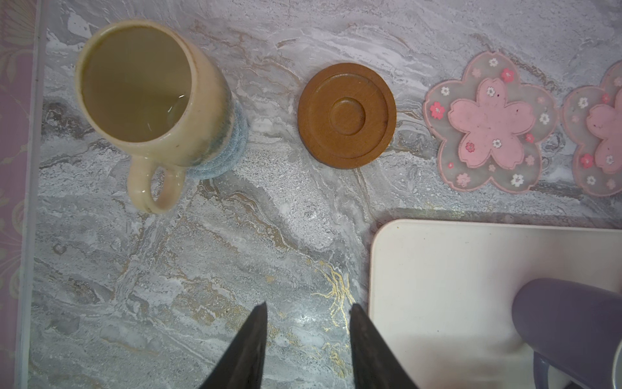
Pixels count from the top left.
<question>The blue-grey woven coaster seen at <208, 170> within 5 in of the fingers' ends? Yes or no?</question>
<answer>No.</answer>
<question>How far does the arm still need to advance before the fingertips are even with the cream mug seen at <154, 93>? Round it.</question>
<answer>0.16 m.</answer>
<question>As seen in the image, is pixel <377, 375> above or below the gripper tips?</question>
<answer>Below.</answer>
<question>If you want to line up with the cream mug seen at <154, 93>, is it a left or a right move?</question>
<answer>Left.</answer>
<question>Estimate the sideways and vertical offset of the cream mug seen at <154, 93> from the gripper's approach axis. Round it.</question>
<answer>Left by 0.14 m, then up by 0.07 m.</answer>
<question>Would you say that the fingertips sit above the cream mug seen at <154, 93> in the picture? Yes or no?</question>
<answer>No.</answer>
